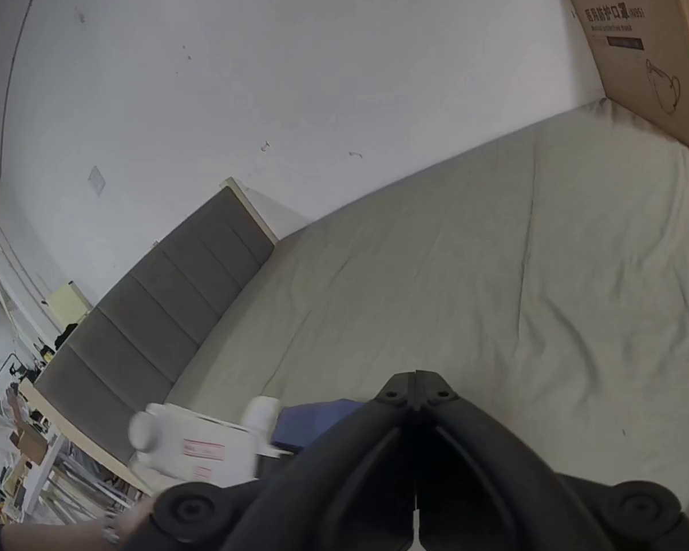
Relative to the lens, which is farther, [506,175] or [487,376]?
[506,175]

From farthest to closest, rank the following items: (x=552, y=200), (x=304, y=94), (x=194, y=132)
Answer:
1. (x=194, y=132)
2. (x=304, y=94)
3. (x=552, y=200)

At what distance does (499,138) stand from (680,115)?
625mm

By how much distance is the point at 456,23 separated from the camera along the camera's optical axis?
76.8cm

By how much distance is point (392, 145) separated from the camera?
111.5cm

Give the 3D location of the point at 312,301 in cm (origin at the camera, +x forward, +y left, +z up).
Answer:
(80.9, 8.0, -6.4)

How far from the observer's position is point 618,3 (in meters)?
0.347

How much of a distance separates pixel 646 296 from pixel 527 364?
0.568 feet

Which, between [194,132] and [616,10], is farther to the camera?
[194,132]

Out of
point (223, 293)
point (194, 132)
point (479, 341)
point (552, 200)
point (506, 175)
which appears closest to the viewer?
point (479, 341)

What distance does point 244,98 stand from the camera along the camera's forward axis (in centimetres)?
116.7

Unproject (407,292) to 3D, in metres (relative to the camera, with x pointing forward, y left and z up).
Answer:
(0.590, -0.114, -0.032)

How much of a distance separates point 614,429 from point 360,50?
1179 mm

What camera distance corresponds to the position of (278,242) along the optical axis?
4.971ft

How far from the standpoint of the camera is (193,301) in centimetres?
112.2

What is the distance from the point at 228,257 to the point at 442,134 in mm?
959

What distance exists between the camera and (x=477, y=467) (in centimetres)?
6.2

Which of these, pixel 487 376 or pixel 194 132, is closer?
pixel 487 376

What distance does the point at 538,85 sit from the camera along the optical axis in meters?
0.798

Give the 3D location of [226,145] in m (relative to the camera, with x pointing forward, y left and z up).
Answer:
(1.335, 0.550, 0.558)

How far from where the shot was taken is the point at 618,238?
1.159ft

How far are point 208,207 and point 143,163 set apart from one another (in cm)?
72.1

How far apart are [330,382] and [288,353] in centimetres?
18.1
